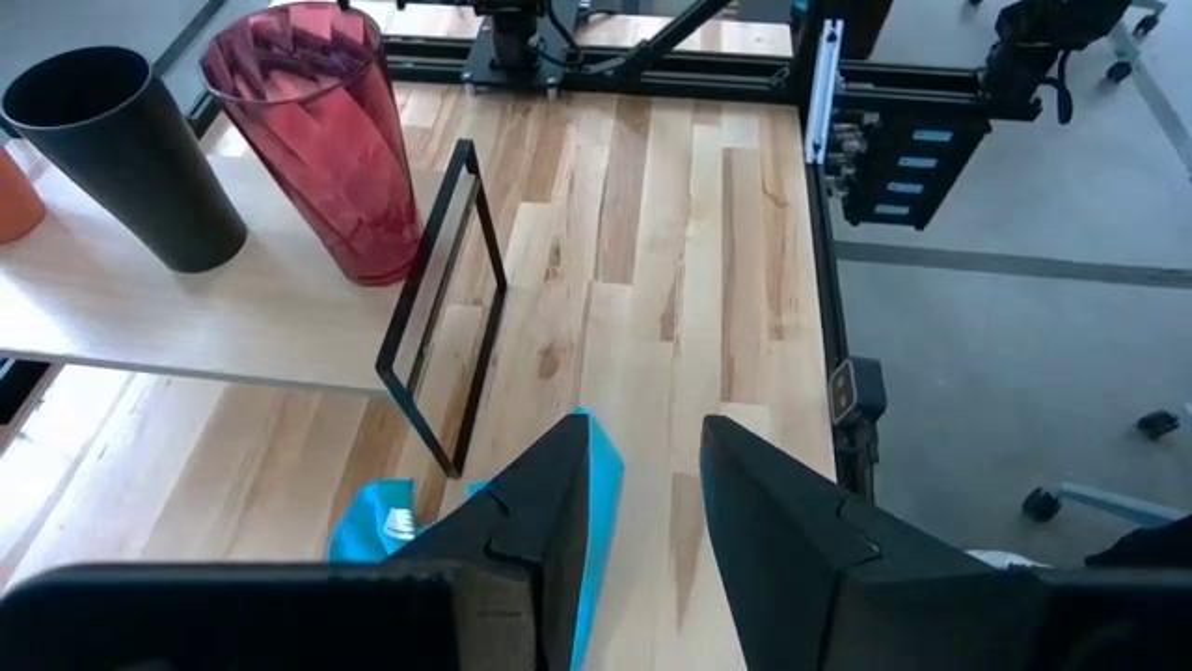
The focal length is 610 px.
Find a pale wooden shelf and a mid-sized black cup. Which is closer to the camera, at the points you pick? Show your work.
Pale wooden shelf: pixel (244, 306), depth ~ 40.7 cm
Mid-sized black cup: pixel (121, 159), depth ~ 33.9 cm
Depths: 33.9 < 40.7
Closer to the camera: mid-sized black cup
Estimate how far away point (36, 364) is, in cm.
54.5
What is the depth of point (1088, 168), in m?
1.980
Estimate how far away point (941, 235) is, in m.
1.820
